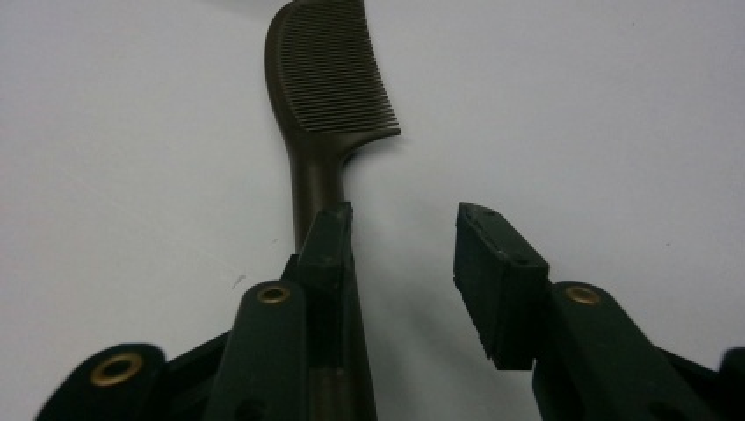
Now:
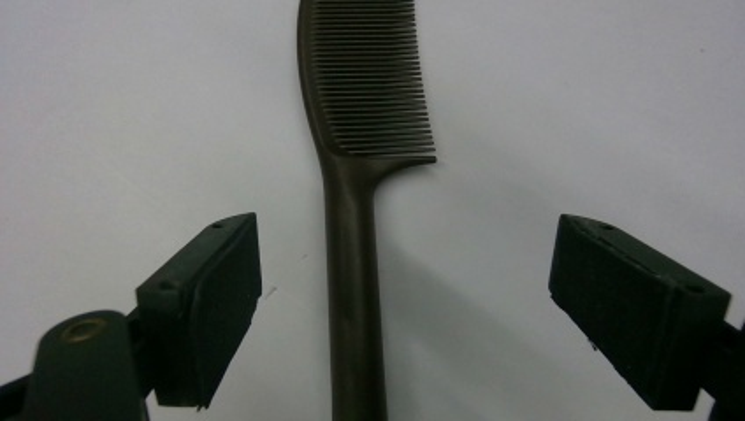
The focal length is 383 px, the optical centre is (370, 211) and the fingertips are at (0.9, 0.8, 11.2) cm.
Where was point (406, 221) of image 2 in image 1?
[377, 192]
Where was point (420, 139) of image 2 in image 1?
[383, 116]
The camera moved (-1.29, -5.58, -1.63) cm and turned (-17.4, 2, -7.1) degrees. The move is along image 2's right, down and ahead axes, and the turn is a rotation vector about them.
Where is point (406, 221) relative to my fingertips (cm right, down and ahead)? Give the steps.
Same point in image 1: (377, 192)
Lens distortion: small
Corrected for the turn = (377, 192) rotated by (17.4, -2, 7.1) degrees = (374, 70)
Disparity in y = 70 - 221 = -151 px
Pixels from centre = 70 - 211 = -141 px
Depth = (focal length * move down - pixels from centre * move ahead) / disparity = (383 * (-5.58) - (-141) * (-1.63)) / (-151) = (-2137.14 - 229.83) / (-151) = -2366.97 / (-151) = 15.7 cm
Right of the camera = (x - centre x) * depth / focal length = (406 - 370) * 15.7 / 383 = 1.5 cm
Down from the camera = (y - centre y) * depth / focal length = (221 - 211) * 15.7 / 383 = 0.4 cm
Offset = (right, down, depth) - fingertips = (1.5, 0.4, 15.7) - (0.9, 0.8, 11.2) = (0.6, -0.4, 4.5) cm
Between the fingers? no
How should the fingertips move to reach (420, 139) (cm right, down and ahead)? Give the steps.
Same point in image 1: (383, 116)
Lens distortion: small
Corrected for the turn = (383, 116) rotated by (17.4, -2, 7.1) degrees = (392, -20)
Disparity in y = -20 - 139 = -159 px
Pixels from centre = -20 - 211 = -231 px
Depth = (focal length * move down - pixels from centre * move ahead) / disparity = (383 * (-5.58) - (-231) * (-1.63)) / (-159) = (-2137.14 - 376.53) / (-159) = -2513.67 / (-159) = 15.8 cm
Right of the camera = (x - centre x) * depth / focal length = (420 - 370) * 15.8 / 383 = 2.1 cm
Down from the camera = (y - centre y) * depth / focal length = (139 - 211) * 15.8 / 383 = -3.0 cm
Offset = (right, down, depth) - fingertips = (2.1, -3.0, 15.8) - (0.9, 0.8, 11.2) = (1.2, -3.8, 4.6) cm
Between the fingers? no
